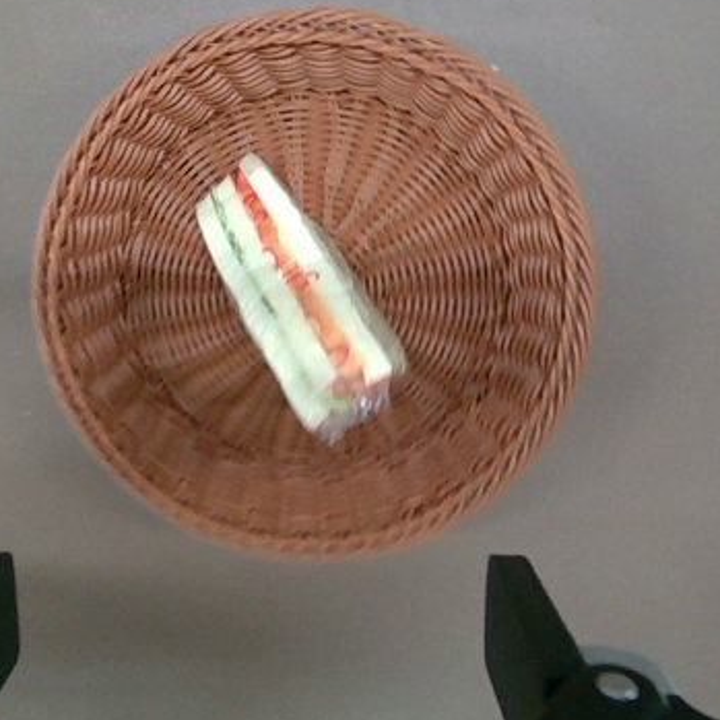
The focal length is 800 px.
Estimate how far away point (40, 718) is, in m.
0.538
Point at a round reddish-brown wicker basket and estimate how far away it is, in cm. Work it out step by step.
Location: (95, 320)
Edge pixels: (34, 282), (593, 282)
Size in pixels = 593 - 34 = 559 px
Physical size ≈ 28.9 cm
Depth = focal length * physical size / size in pixels = 800 * 28.9 / 559 = 41.4 cm
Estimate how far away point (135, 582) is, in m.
0.515
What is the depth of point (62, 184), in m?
0.405
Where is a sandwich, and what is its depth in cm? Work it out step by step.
Location: (296, 324)
Edge pixels: (247, 328), (344, 260)
Size in pixels = sqrt((344 - 247)^2 + (328 - 260)^2) = 118 px
Physical size ≈ 5.6 cm
Depth = focal length * physical size / size in pixels = 800 * 5.6 / 118 = 38.0 cm
